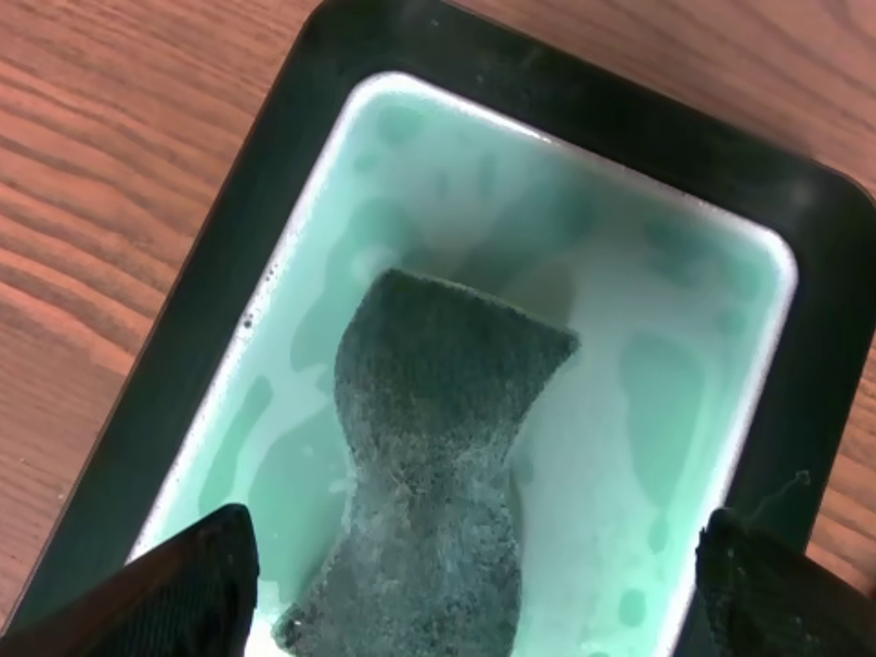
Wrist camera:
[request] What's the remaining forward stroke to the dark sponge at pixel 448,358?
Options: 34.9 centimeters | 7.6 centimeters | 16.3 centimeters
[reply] 7.6 centimeters
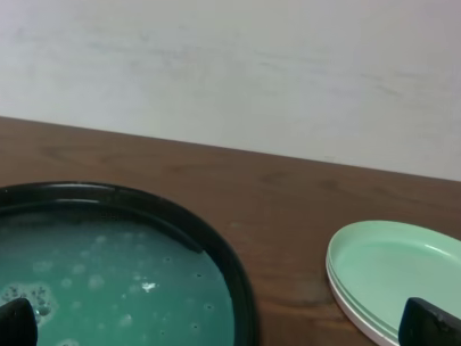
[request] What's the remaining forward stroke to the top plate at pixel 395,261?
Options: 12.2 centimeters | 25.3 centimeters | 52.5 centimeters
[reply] 25.3 centimeters
